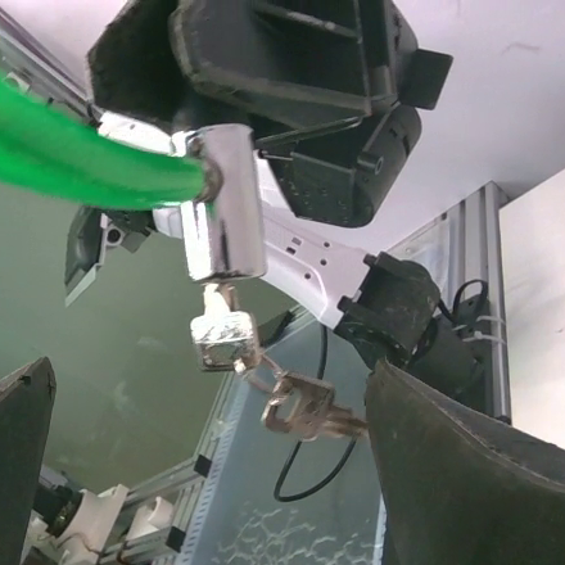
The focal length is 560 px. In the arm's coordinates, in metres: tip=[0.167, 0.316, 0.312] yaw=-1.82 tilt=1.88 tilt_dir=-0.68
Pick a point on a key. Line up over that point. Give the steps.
Key: pixel (222, 337)
Going straight down, the gripper lands at: (210, 371)
Offset right in the image ≈ 0.009 m
Offset up in the image ≈ 0.003 m
Image right, in the arm's axes = (cos(yaw), sin(yaw)) = (cos(-1.82), sin(-1.82)) = (-0.247, -0.969)
Image up, in the arm's axes = (-sin(yaw), cos(yaw)) = (0.969, -0.247)
Move = offset right × image right + offset up × image up = 0.009 × (-0.247, -0.969) + 0.003 × (0.969, -0.247) = (0.001, -0.009) m
Goal = tip + move = (0.167, 0.316) + (0.001, -0.009) = (0.168, 0.307) m
Length of the move = √(0.001² + (-0.009)²) = 0.009 m
Lined up before moving (within 0.02 m)? 0.009 < 0.02, so yes
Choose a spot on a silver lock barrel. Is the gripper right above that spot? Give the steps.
Silver lock barrel: pixel (225, 213)
Going straight down, the gripper lands at: (210, 371)
Offset right in the image ≈ 0.035 m
Offset up in the image ≈ 0.007 m
Image right, in the arm's axes = (cos(yaw), sin(yaw)) = (cos(-1.82), sin(-1.82)) = (-0.247, -0.969)
Image up, in the arm's axes = (-sin(yaw), cos(yaw)) = (0.969, -0.247)
Move = offset right × image right + offset up × image up = 0.035 × (-0.247, -0.969) + 0.007 × (0.969, -0.247) = (-0.002, -0.036) m
Goal = tip + move = (0.167, 0.316) + (-0.002, -0.036) = (0.165, 0.280) m
Length of the move = √((-0.002)² + (-0.036)²) = 0.036 m
Lined up (within 0.02 m)? 0.036 ≥ 0.02, so no
